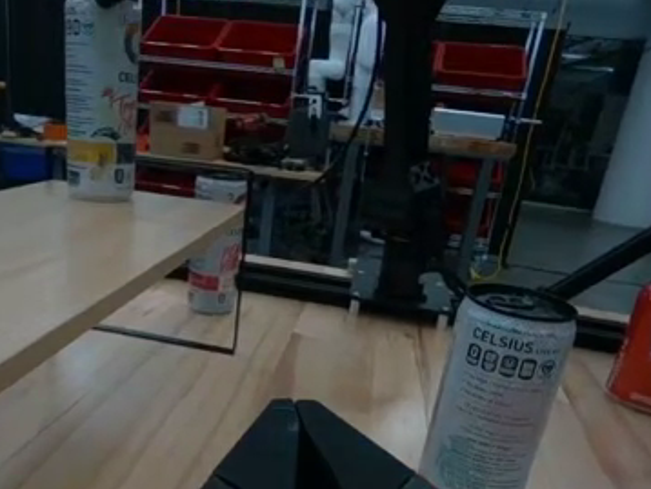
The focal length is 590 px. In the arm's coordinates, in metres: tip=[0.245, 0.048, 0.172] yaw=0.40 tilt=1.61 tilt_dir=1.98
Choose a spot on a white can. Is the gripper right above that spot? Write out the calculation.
White can: pixel (102, 29)
Where the gripper would land: below the image
Error right in the image ≈ -0.135 m
Error up in the image ≈ 0.395 m
Image right, in the arm's axes = (cos(yaw), sin(yaw)) = (cos(0.40), sin(0.40)) = (0.921, 0.389)
Image up, in the arm's axes = (-sin(yaw), cos(yaw)) = (-0.389, 0.921)
Move = error right * image right + error up * image up = -0.135 * (0.921, 0.389) + 0.395 * (-0.389, 0.921) = (-0.278, 0.311) m
New position = tip + move = (0.245, 0.048) + (-0.278, 0.311) = (-0.033, 0.359) m
Length of the move = sqrt((-0.278)^2 + 0.311^2) = 0.417 m
Lined up (within 0.02 m)? 0.417 >= 0.02, so no
